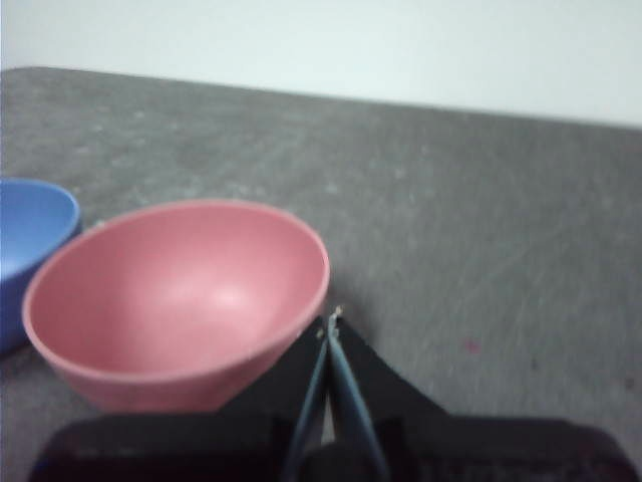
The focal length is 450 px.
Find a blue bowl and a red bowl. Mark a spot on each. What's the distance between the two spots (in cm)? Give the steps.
Blue bowl: at (38, 211), depth: about 33.1 cm
Red bowl: at (162, 311), depth: about 29.9 cm
Gap in the image plane: about 12.2 cm
Depth gap = 33.1 - 29.9 = 3.2 cm
Straight-line distance = sqrt(gap in the image plane^2 + depth gap^2) = sqrt(12.2^2 + 3.2^2) = 12.6 cm
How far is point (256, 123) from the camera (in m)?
0.65
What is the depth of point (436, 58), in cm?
71.2
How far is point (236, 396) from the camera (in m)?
0.09
